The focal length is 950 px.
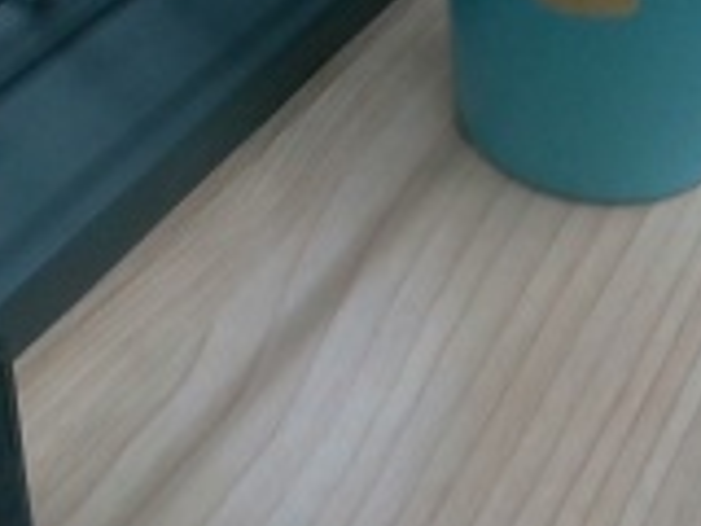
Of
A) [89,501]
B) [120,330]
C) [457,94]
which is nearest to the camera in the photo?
[89,501]

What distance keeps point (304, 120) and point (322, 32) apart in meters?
0.020

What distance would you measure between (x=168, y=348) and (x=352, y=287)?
0.034 meters

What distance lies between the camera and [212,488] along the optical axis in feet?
0.483

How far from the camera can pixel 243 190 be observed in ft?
0.622

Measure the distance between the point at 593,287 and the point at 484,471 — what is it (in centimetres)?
4.3

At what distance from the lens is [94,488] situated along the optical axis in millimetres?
148

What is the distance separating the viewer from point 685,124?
0.166 meters

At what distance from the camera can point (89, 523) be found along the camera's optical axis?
144 millimetres

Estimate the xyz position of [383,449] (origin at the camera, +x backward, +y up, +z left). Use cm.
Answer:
(-15.1, -3.0, -0.5)

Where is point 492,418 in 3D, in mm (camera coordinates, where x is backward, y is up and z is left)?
(-154, -26, -23)

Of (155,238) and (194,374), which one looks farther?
(155,238)

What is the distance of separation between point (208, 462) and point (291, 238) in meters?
0.049

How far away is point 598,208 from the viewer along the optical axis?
0.602 ft

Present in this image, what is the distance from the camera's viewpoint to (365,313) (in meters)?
0.169

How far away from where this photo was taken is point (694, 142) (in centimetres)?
17.2

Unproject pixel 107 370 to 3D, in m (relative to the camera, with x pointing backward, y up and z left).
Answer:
(-0.163, -0.019, 0.041)

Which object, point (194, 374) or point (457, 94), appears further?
point (457, 94)

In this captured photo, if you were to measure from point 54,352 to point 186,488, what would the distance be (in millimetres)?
37

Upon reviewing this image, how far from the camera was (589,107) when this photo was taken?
0.164 metres

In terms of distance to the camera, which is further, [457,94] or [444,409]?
[457,94]

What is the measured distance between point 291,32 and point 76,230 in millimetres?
63

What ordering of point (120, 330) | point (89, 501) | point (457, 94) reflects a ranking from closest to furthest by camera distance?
point (89, 501) < point (120, 330) < point (457, 94)
